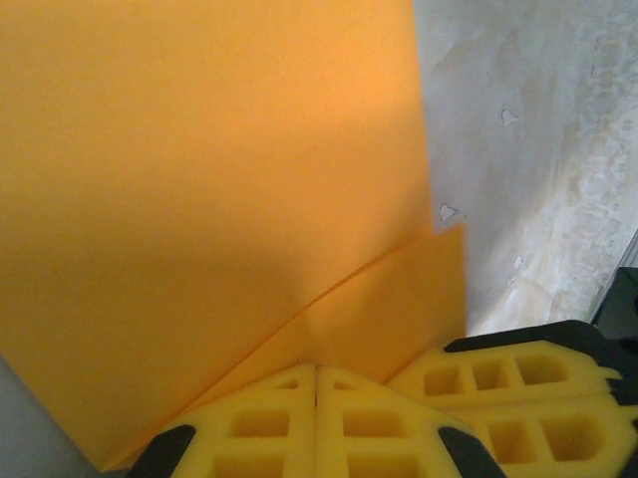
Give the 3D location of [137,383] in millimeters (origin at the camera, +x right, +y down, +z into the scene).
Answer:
(-29, 24, 65)

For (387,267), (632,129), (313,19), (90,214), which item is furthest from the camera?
(632,129)

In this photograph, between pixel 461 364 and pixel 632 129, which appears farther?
pixel 632 129

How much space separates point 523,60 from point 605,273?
1.003 feet

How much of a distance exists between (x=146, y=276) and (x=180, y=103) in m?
0.028

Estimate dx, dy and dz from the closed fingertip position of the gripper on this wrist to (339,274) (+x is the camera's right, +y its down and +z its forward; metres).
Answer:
(0.006, -0.027, 0.001)

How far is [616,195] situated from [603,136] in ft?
0.334

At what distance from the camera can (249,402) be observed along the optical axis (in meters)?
0.073

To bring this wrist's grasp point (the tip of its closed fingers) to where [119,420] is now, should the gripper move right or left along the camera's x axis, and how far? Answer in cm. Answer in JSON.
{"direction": "left", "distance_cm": 3.3}

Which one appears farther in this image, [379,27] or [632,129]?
[632,129]

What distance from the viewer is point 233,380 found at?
77 mm

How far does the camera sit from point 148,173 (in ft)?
0.197

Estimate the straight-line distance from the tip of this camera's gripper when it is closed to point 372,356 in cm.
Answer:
1.9

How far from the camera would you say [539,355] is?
3.97 inches

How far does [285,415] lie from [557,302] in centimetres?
24.8

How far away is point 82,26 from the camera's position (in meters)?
0.051

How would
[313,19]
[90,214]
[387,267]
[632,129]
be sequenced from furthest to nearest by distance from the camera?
[632,129] → [387,267] → [313,19] → [90,214]

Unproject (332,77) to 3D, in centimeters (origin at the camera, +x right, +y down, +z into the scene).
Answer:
(0.4, -3.5, 8.3)

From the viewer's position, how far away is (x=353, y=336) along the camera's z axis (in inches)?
3.88

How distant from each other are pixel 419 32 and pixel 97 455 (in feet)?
0.376

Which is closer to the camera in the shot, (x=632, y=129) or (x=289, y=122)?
(x=289, y=122)

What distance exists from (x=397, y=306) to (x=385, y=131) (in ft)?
0.153

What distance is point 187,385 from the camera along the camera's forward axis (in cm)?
7.2

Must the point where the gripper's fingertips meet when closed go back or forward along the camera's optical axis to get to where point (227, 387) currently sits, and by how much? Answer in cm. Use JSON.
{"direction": "back", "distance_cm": 1.7}

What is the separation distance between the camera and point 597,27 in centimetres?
20.6

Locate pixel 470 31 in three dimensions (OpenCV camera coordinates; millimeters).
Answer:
(48, -64, 118)

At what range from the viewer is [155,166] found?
0.061 m
